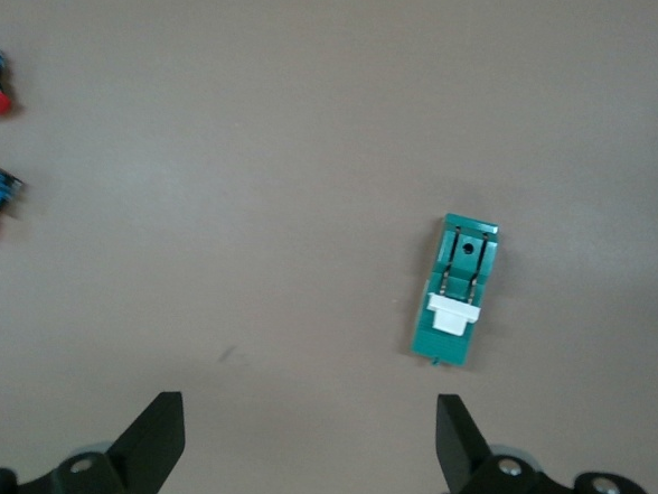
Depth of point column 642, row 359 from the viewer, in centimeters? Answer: About 35.2 centimeters.
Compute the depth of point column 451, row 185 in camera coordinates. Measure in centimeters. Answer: About 39.3 centimeters.
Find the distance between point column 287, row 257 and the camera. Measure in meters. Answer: About 0.407 meters.
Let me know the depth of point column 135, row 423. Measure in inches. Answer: About 5.0 inches.
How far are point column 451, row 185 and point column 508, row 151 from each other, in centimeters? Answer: About 5.9 centimeters.
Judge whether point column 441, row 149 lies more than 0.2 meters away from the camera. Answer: Yes.
